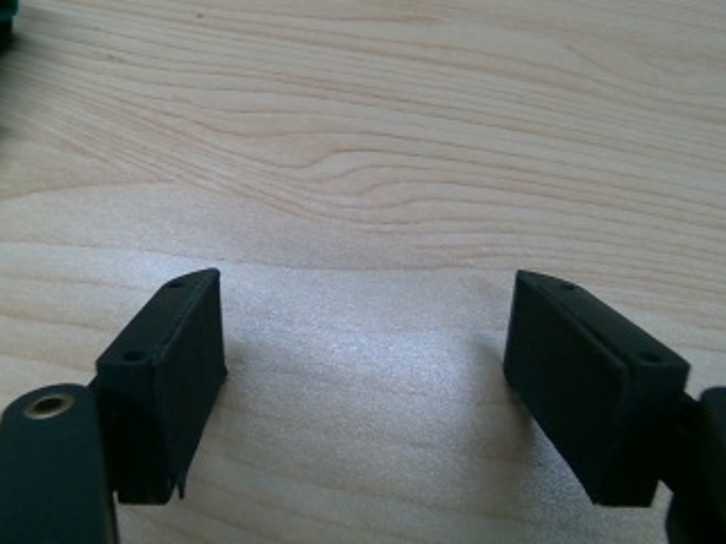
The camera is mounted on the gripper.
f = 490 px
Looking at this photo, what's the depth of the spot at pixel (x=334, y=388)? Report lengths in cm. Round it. Its depth is about 10 centimetres.
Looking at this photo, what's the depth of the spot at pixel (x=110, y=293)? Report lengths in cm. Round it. Its depth is about 11 centimetres.
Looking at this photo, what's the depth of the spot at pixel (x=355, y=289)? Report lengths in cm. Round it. Its depth is about 12 centimetres.
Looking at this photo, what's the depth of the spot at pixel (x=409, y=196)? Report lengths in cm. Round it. Its depth is about 13 centimetres.
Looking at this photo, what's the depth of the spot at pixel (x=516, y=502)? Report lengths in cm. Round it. Its depth is about 9 centimetres.
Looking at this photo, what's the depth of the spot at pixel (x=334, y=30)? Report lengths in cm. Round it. Its depth is about 17 centimetres.
